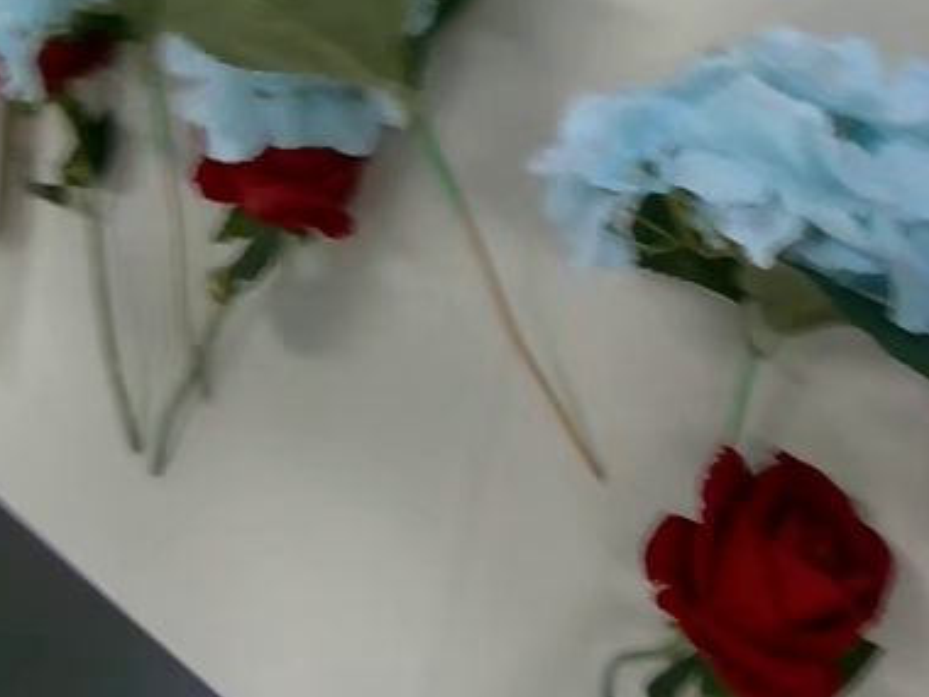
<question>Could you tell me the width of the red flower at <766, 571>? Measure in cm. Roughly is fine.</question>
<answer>About 8 centimeters across.</answer>
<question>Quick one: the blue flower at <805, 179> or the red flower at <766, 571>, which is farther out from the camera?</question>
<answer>The red flower, it's more distant.</answer>
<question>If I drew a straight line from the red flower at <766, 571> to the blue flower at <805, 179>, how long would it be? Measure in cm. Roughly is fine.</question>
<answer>approx 13 centimeters</answer>
